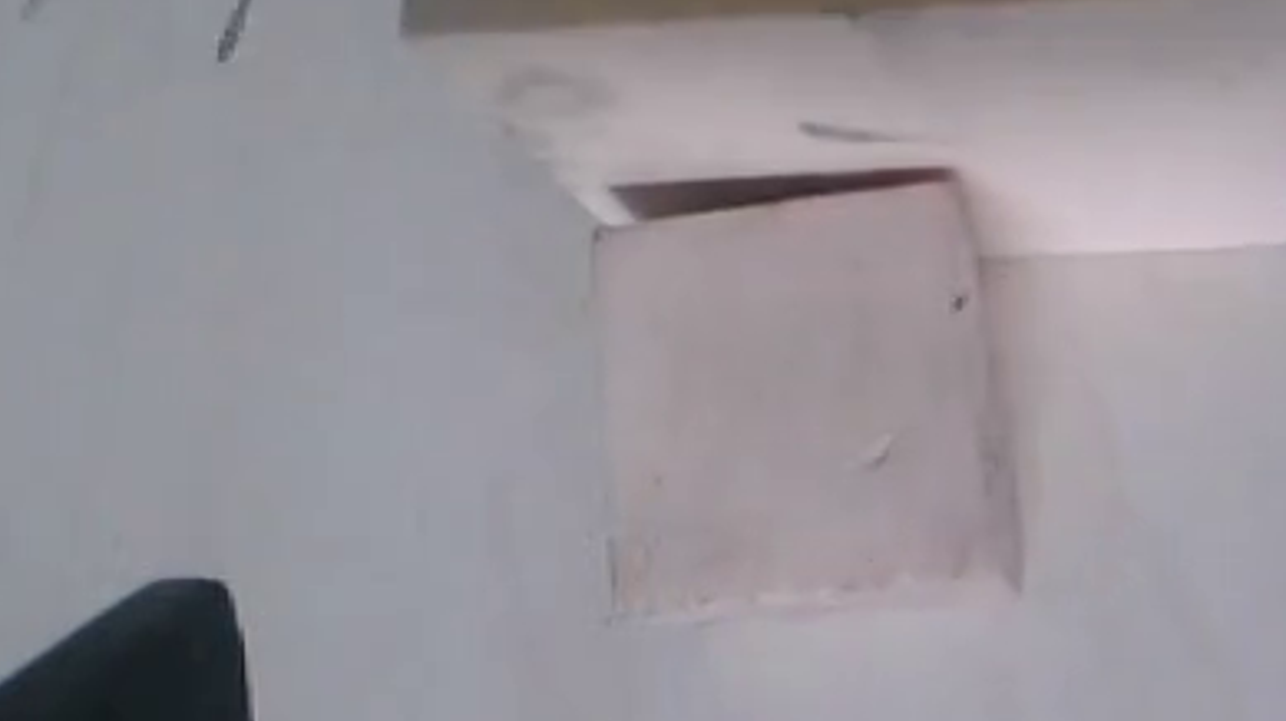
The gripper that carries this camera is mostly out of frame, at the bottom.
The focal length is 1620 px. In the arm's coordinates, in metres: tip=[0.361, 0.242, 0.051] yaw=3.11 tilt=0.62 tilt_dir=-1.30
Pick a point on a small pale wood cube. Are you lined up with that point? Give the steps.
Small pale wood cube: at (801, 381)
Going straight down, the gripper lands at: (949, 664)
Offset right in the picture: about -0.011 m
Offset up in the picture: about 0.029 m
Picture right, in the arm's axes = (cos(yaw), sin(yaw)) = (cos(3.11), sin(3.11)) = (-1.000, 0.032)
Picture up, in the arm's axes = (-sin(yaw), cos(yaw)) = (-0.032, -1.000)
Move = offset right * picture right + offset up * picture up = -0.011 * (-1.000, 0.032) + 0.029 * (-0.032, -1.000) = (0.010, -0.029) m
Goal = tip + move = (0.361, 0.242) + (0.010, -0.029) = (0.371, 0.213) m
Length of the move = sqrt(0.010^2 + (-0.029)^2) = 0.031 m
Lined up (within 0.02 m)? 0.031 >= 0.02, so no
